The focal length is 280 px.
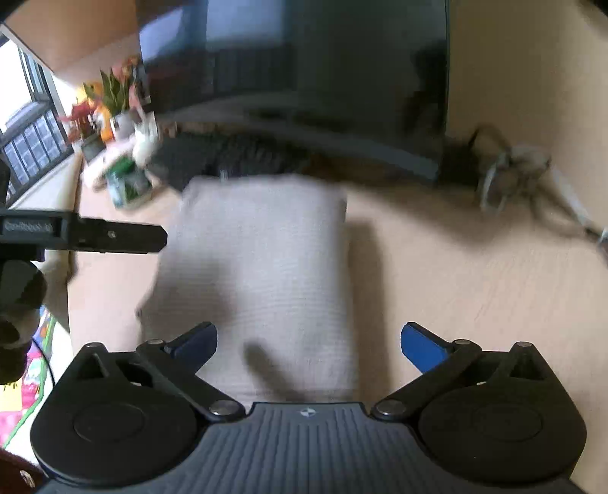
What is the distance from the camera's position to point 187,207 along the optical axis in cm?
24.0

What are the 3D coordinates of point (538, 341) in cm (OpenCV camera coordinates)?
(18.5, 6.7, 16.9)

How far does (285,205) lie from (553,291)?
0.259m

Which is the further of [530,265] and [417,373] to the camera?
[530,265]

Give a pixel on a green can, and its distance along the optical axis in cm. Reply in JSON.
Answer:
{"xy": [127, 184], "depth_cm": 38.5}

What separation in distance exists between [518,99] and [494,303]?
0.246 meters

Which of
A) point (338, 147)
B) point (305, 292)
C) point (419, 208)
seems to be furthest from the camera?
point (419, 208)

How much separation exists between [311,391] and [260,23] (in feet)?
1.058

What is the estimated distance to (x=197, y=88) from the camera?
0.365 m

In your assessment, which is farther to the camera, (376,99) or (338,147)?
(338,147)

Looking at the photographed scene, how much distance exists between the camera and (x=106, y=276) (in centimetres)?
30.9

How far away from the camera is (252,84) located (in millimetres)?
277

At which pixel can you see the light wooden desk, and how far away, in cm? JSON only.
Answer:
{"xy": [475, 289], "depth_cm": 21.7}

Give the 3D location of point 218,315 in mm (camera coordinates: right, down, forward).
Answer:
(-57, 35, 168)

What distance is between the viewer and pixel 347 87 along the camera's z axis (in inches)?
7.79

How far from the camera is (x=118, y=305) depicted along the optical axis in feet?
0.881

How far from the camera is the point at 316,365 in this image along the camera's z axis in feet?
0.473

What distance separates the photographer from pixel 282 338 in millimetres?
156

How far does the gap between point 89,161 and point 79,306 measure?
696 mm
